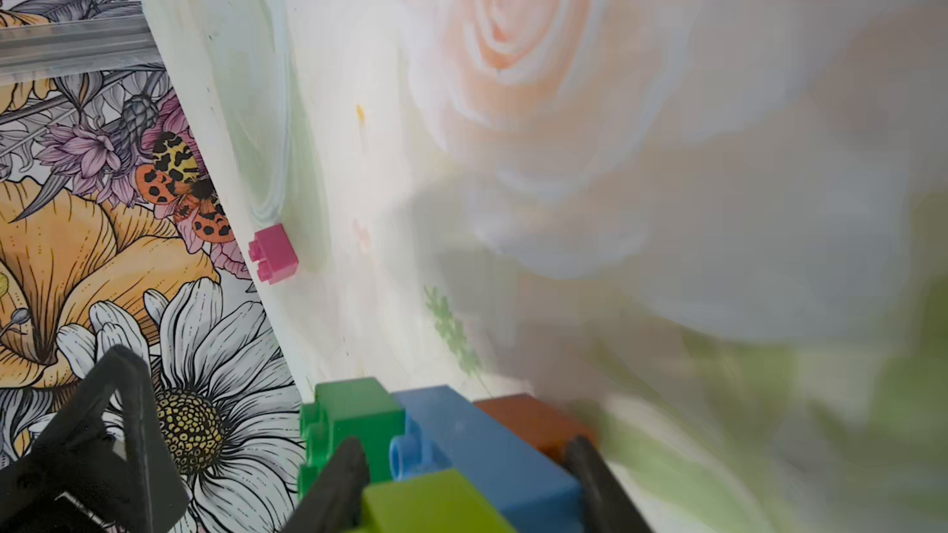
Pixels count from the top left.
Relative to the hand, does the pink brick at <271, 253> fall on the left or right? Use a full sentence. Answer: Aligning the TCP with the pink brick at <271, 253> requires a shift to the left.
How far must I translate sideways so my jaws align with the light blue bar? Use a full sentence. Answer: The side-to-side move that centers the gripper on the light blue bar is 6 millimetres to the right.
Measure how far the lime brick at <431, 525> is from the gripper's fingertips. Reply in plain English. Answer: Distance from the fingertips to the lime brick at <431, 525>: 32 millimetres.
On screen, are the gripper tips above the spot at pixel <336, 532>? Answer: Yes.
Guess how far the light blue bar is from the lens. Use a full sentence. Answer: The range from the camera to the light blue bar is 89 millimetres.
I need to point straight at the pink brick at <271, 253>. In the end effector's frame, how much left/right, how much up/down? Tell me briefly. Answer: Move 140 millimetres to the left and 80 millimetres down.
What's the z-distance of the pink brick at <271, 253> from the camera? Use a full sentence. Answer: As far as I can tell, the pink brick at <271, 253> is 310 millimetres from the camera.
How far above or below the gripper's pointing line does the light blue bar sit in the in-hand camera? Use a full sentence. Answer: Measured in the wrist cam image, the light blue bar's vertical distance from the end effector's aim line is 6 millimetres up.
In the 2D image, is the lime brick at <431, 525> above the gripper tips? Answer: No.
